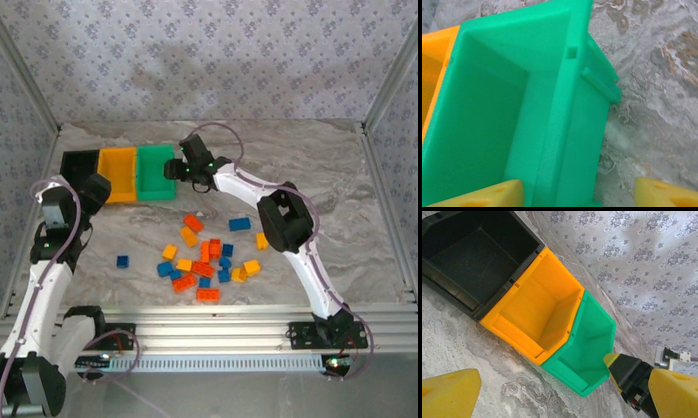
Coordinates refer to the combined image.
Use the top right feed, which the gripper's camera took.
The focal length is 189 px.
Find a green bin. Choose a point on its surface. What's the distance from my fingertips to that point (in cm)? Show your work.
Where the fingertips would meet: at (579, 187), depth ~ 9.3 cm
Green bin: at (562, 125), depth ~ 8.8 cm
Forward = object depth - fingertip depth = 8.8 - 9.3 = -0.5 cm
Right of the fingertips ~ -0.8 cm
Down from the fingertips ~ -3.1 cm
Total distance = sqrt(forward**2 + right**2 + down**2) = sqrt((-0.5)**2 + (-0.8)**2 + (-3.1)**2) = 3.2 cm
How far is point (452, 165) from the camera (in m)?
0.15
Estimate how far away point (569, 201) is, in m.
0.11
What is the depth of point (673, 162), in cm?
12.9
